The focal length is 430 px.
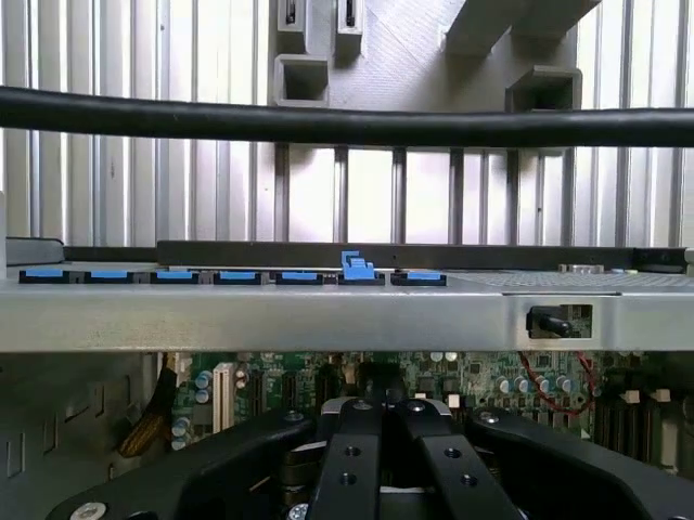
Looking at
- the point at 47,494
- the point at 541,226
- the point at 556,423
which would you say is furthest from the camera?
the point at 541,226

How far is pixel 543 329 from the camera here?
121 millimetres

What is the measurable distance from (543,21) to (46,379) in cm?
32.8

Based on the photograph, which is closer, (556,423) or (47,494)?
(47,494)

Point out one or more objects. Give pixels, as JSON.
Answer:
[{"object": "black cable", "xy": [347, 124]}]

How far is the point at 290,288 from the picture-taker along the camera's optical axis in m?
0.124

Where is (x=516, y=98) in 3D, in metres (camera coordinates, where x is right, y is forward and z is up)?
(0.112, 0.278, 0.110)

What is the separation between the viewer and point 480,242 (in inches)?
11.58

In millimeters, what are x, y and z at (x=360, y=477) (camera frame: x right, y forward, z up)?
(3, 79, -40)

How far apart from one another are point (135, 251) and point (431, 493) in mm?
254

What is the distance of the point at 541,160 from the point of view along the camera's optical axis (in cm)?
29.7

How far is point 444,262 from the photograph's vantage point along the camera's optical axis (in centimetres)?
27.6

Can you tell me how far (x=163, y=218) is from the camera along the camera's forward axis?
0.280 m

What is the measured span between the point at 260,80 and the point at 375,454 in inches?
10.18

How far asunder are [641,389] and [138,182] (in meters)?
0.355

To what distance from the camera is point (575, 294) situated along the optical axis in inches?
4.81

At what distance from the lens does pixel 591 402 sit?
27.8cm

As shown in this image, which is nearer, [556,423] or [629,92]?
[556,423]
